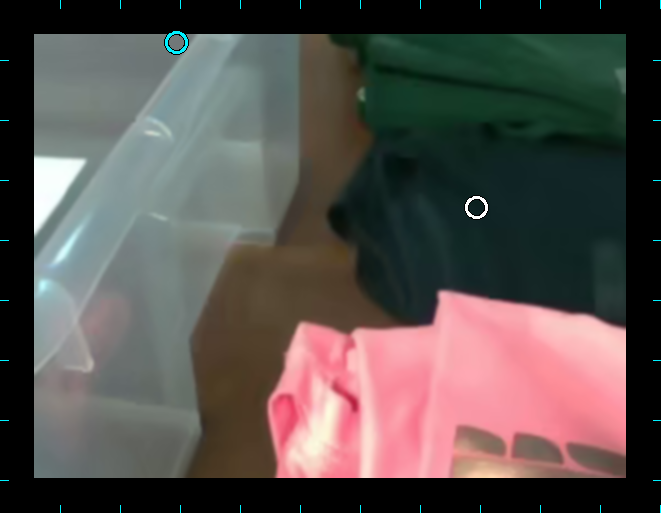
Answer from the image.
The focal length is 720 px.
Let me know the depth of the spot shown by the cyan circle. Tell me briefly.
Around 14.2in.
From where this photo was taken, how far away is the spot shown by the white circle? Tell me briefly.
Its depth is about 12.1in.
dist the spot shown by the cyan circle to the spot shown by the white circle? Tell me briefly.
Estimated: 6.8in.
